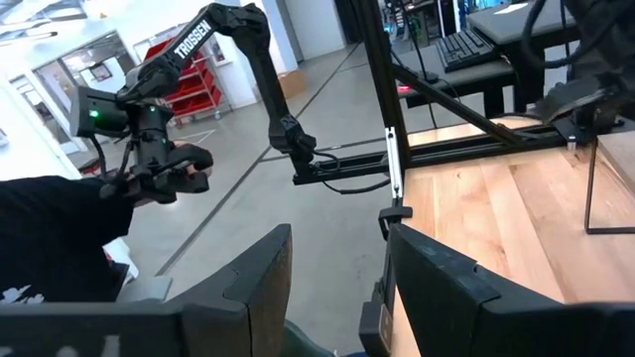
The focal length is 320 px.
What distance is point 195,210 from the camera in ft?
9.663

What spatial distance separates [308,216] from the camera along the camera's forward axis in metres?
2.275

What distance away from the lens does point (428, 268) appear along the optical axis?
79mm

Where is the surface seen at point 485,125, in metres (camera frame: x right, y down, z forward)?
(0.337, -0.110, 0.634)

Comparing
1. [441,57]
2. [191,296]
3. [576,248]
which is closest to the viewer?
[191,296]

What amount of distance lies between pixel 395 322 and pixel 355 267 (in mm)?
1330

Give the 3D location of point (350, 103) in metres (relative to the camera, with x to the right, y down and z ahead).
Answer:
(0.453, -0.989, 4.127)

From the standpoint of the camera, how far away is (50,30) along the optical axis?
478.1cm

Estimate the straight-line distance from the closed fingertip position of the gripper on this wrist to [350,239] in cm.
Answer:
184.7

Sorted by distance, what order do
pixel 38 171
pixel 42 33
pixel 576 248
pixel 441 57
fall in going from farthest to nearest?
pixel 42 33
pixel 38 171
pixel 441 57
pixel 576 248

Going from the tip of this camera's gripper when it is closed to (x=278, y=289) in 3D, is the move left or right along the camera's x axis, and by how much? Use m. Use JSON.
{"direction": "left", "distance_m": 0.020}

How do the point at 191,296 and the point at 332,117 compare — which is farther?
the point at 332,117

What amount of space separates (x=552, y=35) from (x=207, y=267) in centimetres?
209.1

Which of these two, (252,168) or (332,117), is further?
(332,117)

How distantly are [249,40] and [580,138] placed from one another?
2.193ft

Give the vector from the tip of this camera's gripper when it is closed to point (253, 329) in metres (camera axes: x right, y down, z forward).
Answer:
(-0.022, 0.010, -0.047)

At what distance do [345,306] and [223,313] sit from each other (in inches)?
62.26

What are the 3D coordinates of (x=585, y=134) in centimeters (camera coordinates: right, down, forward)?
(49.6, -8.6, 58.6)

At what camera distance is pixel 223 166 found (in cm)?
370.8

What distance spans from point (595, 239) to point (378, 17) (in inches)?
19.16

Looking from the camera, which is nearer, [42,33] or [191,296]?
[191,296]

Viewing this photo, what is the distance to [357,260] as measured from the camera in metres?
1.751

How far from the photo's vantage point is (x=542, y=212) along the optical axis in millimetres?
490

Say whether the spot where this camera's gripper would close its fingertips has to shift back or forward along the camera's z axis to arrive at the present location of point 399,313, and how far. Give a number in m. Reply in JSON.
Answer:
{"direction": "forward", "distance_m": 0.315}

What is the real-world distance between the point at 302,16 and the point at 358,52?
1.260 metres

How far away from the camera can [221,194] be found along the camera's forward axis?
120.60 inches

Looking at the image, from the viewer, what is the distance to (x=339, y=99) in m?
4.417
